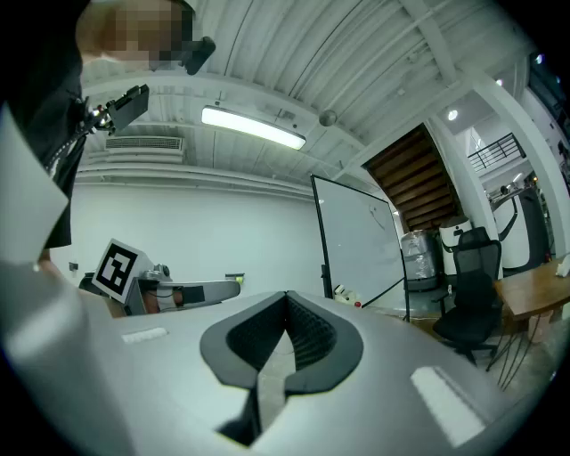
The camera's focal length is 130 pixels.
depth from camera for pixel (270,175)
In m, please.
2.56
Which of pixel (207,264) and pixel (250,162) is the camera farther from?
pixel (250,162)
Find the depth of pixel (194,218). In m, please.
1.90
State how much farther from the camera pixel (403,225) is than pixel (208,194). In m, please.
0.39
How far off is pixel (403,225) from pixel (270,175) (m)?
3.15
Say how far pixel (194,218) is from pixel (207,264). In m, please.
0.76
What's the range from the camera to pixel (244,141) (m)?
1.70
